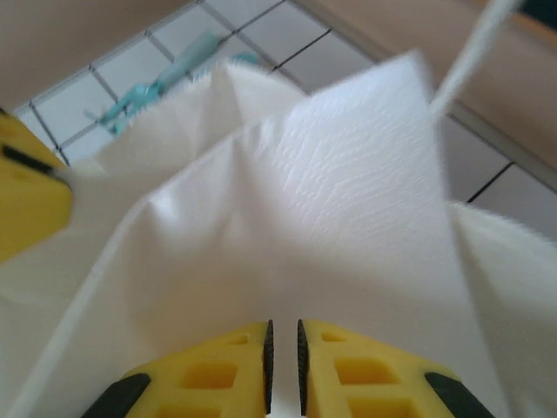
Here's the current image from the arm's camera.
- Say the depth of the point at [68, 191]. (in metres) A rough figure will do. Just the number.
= 0.11
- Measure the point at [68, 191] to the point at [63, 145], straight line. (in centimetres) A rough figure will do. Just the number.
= 42
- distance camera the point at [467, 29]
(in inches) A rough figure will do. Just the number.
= 15
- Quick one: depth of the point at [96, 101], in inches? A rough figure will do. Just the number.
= 19
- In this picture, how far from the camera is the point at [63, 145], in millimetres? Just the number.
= 459
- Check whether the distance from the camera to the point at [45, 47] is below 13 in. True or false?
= false
